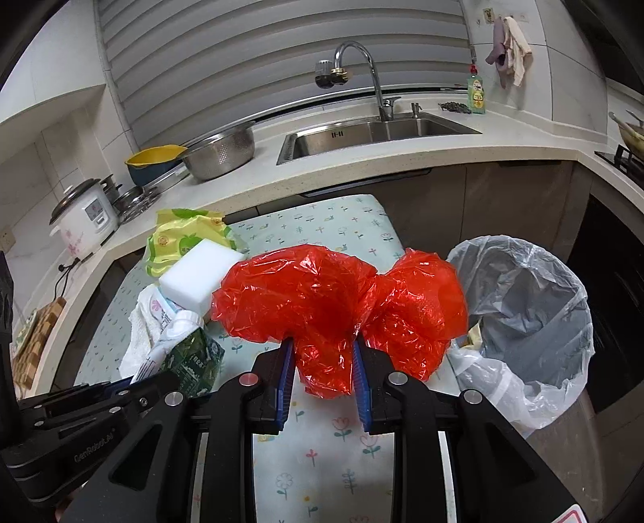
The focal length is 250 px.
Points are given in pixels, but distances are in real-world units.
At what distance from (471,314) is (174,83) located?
1313 mm

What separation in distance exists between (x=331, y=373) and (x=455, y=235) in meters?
0.640

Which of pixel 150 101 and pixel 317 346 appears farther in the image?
pixel 150 101

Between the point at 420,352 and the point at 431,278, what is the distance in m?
0.039

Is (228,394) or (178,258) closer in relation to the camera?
(228,394)

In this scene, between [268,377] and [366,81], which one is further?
[366,81]

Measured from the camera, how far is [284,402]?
0.074 meters

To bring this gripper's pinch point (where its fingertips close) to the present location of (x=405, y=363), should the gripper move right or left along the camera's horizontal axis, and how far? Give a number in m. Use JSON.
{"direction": "right", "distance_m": 0.042}

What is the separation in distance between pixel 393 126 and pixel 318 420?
0.950 metres

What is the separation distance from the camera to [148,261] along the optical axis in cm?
31.5

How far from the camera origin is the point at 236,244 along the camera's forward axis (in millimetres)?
378

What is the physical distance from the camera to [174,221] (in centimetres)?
33.4

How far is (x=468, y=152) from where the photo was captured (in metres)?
0.449

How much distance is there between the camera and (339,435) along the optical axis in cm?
18.5

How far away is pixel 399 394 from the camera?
0.232 ft

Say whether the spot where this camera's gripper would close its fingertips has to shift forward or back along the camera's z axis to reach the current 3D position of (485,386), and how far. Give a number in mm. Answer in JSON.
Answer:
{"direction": "forward", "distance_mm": 43}

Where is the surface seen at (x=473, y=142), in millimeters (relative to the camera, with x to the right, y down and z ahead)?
(361, -310, 463)

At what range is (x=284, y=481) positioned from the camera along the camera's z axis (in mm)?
159

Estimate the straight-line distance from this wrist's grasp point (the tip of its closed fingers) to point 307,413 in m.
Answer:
0.125

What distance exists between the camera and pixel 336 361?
0.377 ft

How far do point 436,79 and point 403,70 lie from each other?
0.164 meters

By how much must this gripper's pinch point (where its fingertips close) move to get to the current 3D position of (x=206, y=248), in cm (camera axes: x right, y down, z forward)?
(-15.8, -6.6, 17.9)

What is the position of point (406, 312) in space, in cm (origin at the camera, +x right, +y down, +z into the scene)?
(4.0, 2.0, 11.5)

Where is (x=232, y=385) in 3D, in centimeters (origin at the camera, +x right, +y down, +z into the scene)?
(-3.0, 3.8, 7.3)

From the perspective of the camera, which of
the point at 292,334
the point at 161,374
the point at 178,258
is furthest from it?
the point at 178,258

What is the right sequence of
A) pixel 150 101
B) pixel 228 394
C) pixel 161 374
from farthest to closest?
pixel 150 101 → pixel 161 374 → pixel 228 394

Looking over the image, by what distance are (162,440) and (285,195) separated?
0.503 m
